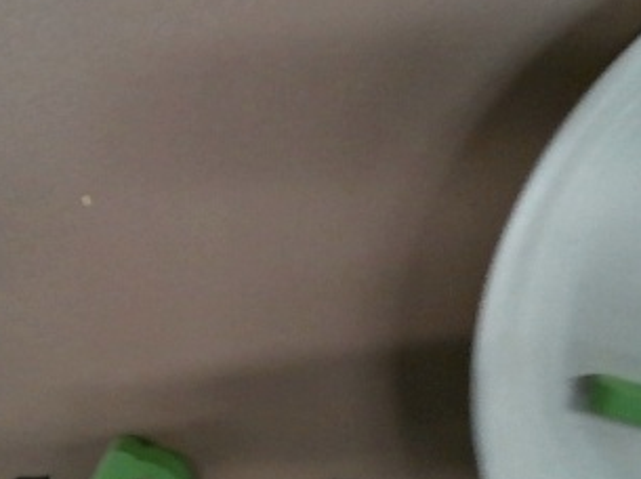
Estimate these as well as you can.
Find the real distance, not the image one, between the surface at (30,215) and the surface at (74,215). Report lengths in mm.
10 mm
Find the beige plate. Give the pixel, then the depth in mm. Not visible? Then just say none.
(522,349), 195 mm
